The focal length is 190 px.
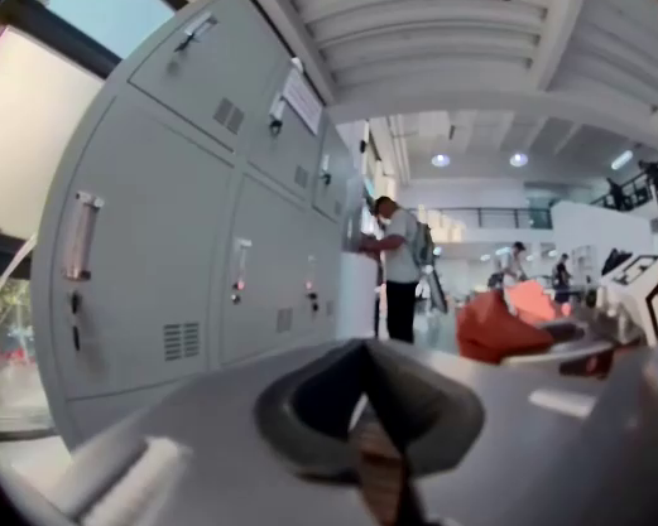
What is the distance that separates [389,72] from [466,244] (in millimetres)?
5558

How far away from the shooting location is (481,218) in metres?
4.78

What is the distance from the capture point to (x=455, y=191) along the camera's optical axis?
5153 millimetres

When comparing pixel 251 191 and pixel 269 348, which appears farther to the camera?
pixel 269 348

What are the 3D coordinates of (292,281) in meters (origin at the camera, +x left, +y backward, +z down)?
(0.113, -0.591, 0.059)

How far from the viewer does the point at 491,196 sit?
460.3 cm

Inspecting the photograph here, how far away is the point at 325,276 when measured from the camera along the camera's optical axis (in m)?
0.78

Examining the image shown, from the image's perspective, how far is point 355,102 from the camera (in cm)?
136.1

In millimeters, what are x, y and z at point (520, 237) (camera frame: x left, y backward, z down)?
(-6075, -4219, -692)

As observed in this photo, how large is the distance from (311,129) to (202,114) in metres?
0.42

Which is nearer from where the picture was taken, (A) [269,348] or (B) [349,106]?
(A) [269,348]

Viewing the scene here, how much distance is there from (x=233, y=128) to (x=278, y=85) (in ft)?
0.81

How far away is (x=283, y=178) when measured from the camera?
1.699ft

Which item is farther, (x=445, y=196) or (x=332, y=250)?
(x=445, y=196)

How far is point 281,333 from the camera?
544 mm

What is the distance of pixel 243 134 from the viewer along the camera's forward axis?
375 millimetres

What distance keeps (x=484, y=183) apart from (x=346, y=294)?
682.2cm

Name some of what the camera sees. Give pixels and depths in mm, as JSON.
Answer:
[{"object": "lockers", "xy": [182, 261], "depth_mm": 302}, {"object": "cloth", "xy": [500, 327], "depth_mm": 107}]
